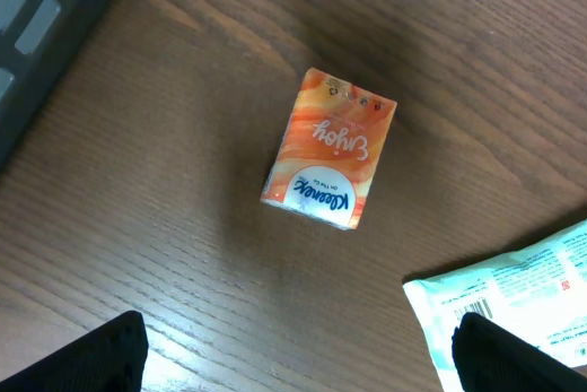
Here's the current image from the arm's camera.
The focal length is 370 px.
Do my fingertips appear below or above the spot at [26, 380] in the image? above
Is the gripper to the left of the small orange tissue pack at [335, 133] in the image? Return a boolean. true
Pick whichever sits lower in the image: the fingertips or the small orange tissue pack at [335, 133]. the fingertips
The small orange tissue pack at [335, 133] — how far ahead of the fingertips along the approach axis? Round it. 5 inches
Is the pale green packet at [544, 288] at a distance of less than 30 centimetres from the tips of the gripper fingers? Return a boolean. true
